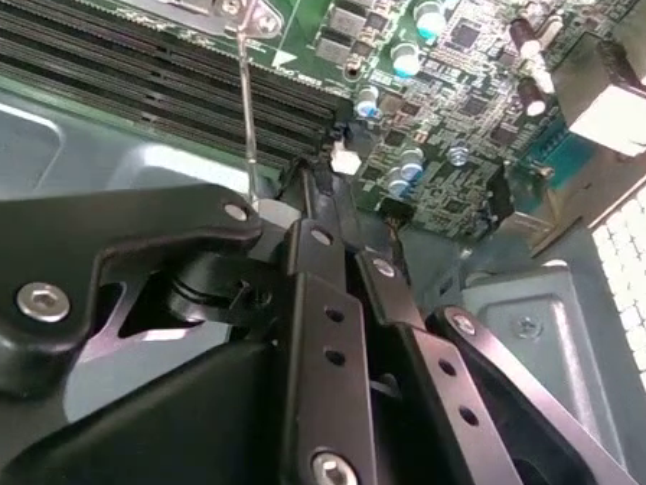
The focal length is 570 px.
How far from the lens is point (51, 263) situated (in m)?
0.077

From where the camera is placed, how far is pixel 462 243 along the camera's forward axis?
0.832 ft

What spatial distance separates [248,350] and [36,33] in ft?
0.508

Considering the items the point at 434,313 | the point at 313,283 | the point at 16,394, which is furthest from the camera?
the point at 434,313

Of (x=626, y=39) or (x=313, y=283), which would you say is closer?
(x=313, y=283)

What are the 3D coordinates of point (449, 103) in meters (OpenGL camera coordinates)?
(0.043, 0.048, -0.201)

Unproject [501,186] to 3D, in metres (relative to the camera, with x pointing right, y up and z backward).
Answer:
(0.066, 0.021, -0.218)

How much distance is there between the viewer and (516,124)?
20.7cm

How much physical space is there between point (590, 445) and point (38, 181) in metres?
0.177

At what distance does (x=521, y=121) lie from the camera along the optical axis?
8.09 inches

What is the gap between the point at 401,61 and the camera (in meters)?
0.179

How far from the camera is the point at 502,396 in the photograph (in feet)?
0.362

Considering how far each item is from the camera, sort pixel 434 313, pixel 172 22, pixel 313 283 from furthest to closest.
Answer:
pixel 172 22 → pixel 434 313 → pixel 313 283

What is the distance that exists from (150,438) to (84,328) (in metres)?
0.017

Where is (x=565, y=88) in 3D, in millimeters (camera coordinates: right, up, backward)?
(74, 47, -181)

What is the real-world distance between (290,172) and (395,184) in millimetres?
67

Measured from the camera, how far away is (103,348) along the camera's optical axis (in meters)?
0.095

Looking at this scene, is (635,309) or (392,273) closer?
(392,273)

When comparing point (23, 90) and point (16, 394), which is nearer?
point (16, 394)

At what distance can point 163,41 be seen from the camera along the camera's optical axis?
0.186m

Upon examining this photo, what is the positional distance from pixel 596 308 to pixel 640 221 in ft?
0.093

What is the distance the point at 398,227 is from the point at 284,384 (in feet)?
0.537

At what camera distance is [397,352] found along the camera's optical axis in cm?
10.1
